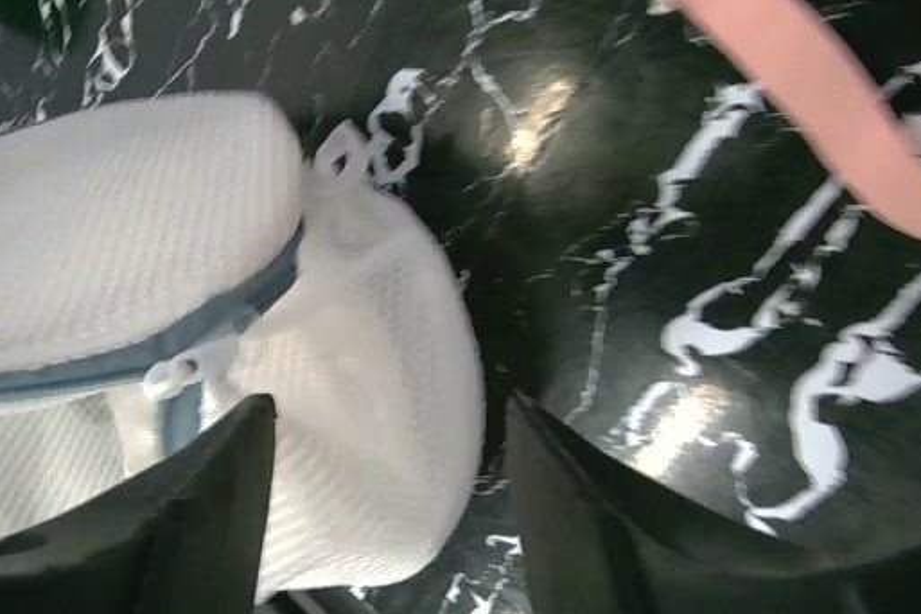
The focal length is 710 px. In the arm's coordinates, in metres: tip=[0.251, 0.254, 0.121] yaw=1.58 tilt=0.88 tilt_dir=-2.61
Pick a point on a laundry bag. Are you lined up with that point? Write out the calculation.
Laundry bag: pixel (103, 275)
Where the gripper would land if lowered vertically: (555, 336)
Gap right in the image ≈ -0.061 m
Gap up in the image ≈ 0.029 m
Image right, in the arm's axes = (cos(yaw), sin(yaw)) = (cos(1.58), sin(1.58)) = (-0.009, 1.000)
Image up, in the arm's axes = (-sin(yaw), cos(yaw)) = (-1.000, -0.009)
Move = gap right × image right + gap up × image up = -0.061 × (-0.009, 1.000) + 0.029 × (-1.000, -0.009) = (-0.028, -0.061) m
Goal = tip + move = (0.251, 0.254) + (-0.028, -0.061) = (0.223, 0.193) m
Length of the move = √((-0.028)² + (-0.061)²) = 0.067 m
Lined up (within 0.02 m)? 0.067 ≥ 0.02, so no
